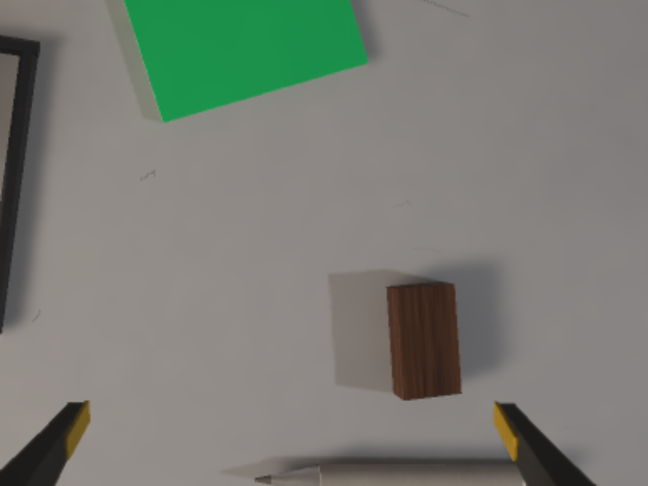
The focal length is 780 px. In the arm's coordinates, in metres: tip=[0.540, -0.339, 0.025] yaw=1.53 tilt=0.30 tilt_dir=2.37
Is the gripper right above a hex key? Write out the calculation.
Hex key: pixel (14, 151)
Spot straight below the gripper: (237, 343)
Offset right in the picture ≈ -0.063 m
Offset up in the picture ≈ 0.055 m
Picture right, in the arm's axes = (cos(yaw), sin(yaw)) = (cos(1.53), sin(1.53)) = (0.041, 0.999)
Picture up, in the arm's axes = (-sin(yaw), cos(yaw)) = (-0.999, 0.041)
Move = offset right · picture right + offset up · picture up = -0.063 · (0.041, 0.999) + 0.055 · (-0.999, 0.041) = (-0.058, -0.061) m
Target = tip + move = (0.540, -0.339) + (-0.058, -0.061) = (0.482, -0.400) m
Length of the move = √((-0.058)² + (-0.061)²) = 0.084 m
Lined up (within 0.02 m)? 0.084 ≥ 0.02, so no
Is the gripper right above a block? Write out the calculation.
Block: pixel (424, 341)
Spot straight below the gripper: (237, 343)
Offset right in the picture ≈ 0.055 m
Offset up in the picture ≈ 0.000 m
Picture right, in the arm's axes = (cos(yaw), sin(yaw)) = (cos(1.53), sin(1.53)) = (0.041, 0.999)
Picture up, in the arm's axes = (-sin(yaw), cos(yaw)) = (-0.999, 0.041)
Move = offset right · picture right + offset up · picture up = 0.055 · (0.041, 0.999) + 0.000 · (-0.999, 0.041) = (0.002, 0.055) m
Target = tip + move = (0.540, -0.339) + (0.002, 0.055) = (0.542, -0.284) m
Length of the move = √(0.002² + 0.055²) = 0.055 m
Lined up (within 0.02 m)? 0.055 ≥ 0.02, so no
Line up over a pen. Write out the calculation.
Pen: pixel (404, 480)
Spot straight below the gripper: (237, 343)
Offset right in the picture ≈ 0.050 m
Offset up in the picture ≈ -0.041 m
Picture right, in the arm's axes = (cos(yaw), sin(yaw)) = (cos(1.53), sin(1.53)) = (0.041, 0.999)
Picture up, in the arm's axes = (-sin(yaw), cos(yaw)) = (-0.999, 0.041)
Move = offset right · picture right + offset up · picture up = 0.050 · (0.041, 0.999) + (-0.041) · (-0.999, 0.041) = (0.043, 0.048) m
Target = tip + move = (0.540, -0.339) + (0.043, 0.048) = (0.583, -0.291) m
Length of the move = √(0.043² + 0.048²) = 0.064 m
Already lined up (within 0.02 m)? 0.064 ≥ 0.02, so no
